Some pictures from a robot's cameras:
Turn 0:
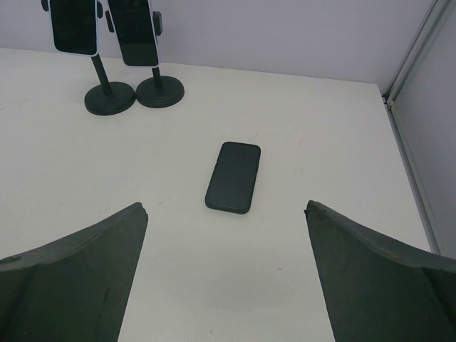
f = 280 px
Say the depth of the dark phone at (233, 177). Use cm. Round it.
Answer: About 48 centimetres from the camera.
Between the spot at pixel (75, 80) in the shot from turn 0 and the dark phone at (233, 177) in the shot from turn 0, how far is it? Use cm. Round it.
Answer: Roughly 51 centimetres in a straight line.
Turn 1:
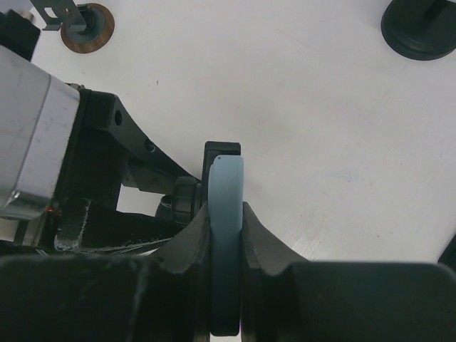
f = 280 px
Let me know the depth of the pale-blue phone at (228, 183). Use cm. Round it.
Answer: Approximately 11 centimetres.
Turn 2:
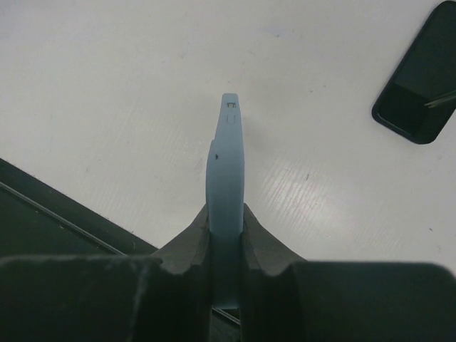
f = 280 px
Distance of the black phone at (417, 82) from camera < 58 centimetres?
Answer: yep
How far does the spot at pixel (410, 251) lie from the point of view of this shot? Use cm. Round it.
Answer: Estimated at 32 centimetres.
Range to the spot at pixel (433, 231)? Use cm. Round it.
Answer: I'd estimate 32 centimetres.
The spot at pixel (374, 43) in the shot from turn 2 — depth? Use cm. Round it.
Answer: The camera is 32 centimetres from the spot at pixel (374, 43) in the shot from turn 2.
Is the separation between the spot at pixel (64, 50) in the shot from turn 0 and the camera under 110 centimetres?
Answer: yep
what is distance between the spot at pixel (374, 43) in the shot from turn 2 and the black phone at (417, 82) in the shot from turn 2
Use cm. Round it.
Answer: ~7 centimetres
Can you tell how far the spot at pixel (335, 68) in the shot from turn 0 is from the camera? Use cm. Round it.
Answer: It's about 69 centimetres away.
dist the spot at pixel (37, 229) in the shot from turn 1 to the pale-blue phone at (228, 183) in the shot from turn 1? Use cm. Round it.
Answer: Approximately 9 centimetres.
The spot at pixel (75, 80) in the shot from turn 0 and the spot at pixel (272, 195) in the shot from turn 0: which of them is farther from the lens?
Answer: The spot at pixel (75, 80) in the shot from turn 0, by depth.
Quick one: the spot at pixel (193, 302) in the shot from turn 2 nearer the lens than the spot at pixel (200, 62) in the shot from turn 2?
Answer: yep
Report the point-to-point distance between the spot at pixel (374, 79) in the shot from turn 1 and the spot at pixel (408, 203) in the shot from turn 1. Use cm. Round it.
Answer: Approximately 18 centimetres.
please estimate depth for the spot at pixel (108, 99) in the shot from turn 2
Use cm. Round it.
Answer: 35 centimetres, roughly.
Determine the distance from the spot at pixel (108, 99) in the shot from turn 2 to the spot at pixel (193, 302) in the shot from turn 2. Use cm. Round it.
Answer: Best guess: 35 centimetres.
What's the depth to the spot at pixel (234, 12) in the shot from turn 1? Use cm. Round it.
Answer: I'd estimate 44 centimetres.
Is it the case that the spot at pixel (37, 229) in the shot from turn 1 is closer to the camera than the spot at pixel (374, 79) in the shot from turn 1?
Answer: yep
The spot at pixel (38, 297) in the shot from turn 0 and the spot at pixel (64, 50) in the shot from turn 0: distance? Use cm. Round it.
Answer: Looks like 57 centimetres.
